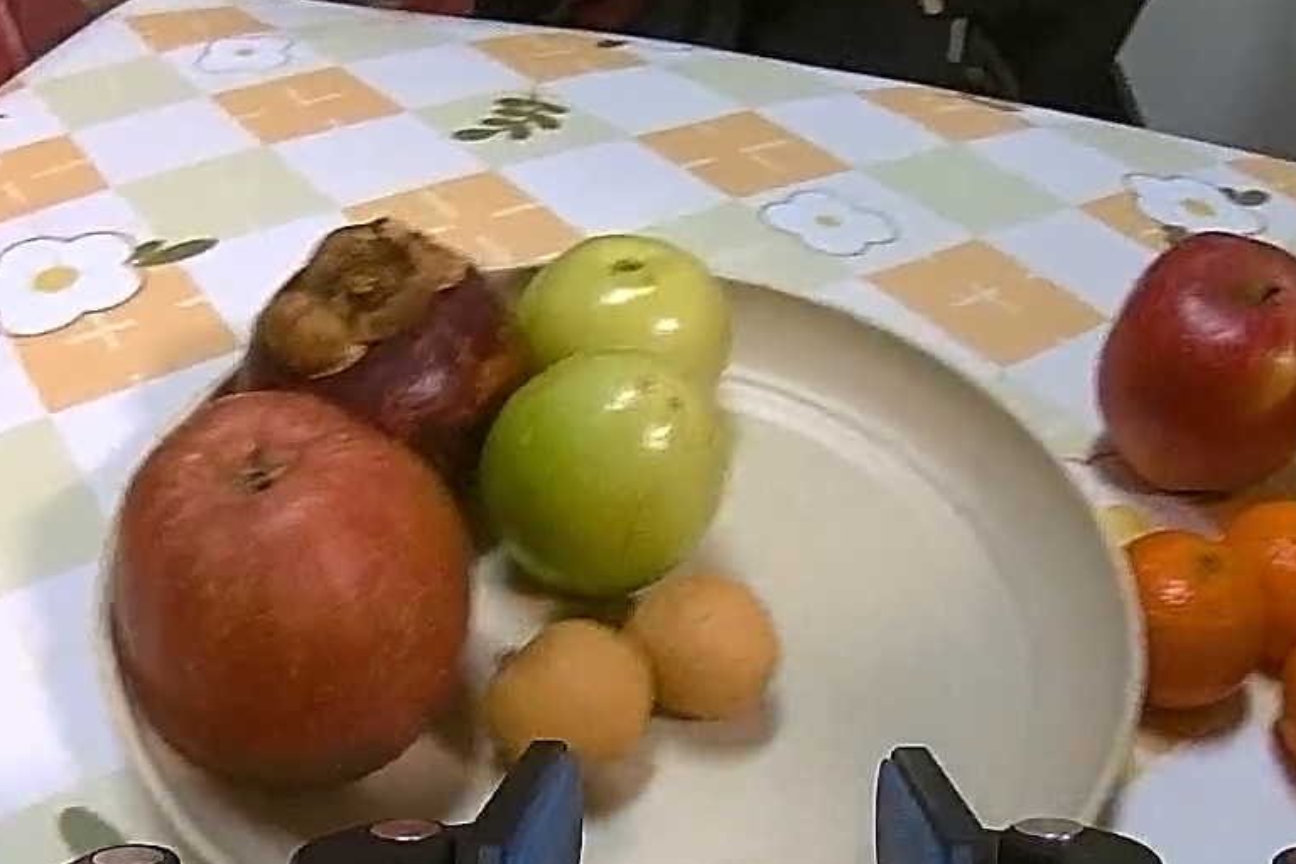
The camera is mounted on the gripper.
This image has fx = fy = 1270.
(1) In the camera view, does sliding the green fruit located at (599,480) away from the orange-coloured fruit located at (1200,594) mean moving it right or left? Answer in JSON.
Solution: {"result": "left"}
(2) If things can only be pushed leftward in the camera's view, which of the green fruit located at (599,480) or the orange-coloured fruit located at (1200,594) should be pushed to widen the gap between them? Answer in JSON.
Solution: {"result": "the green fruit"}
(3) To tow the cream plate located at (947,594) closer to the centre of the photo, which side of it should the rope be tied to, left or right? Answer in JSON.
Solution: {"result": "left"}
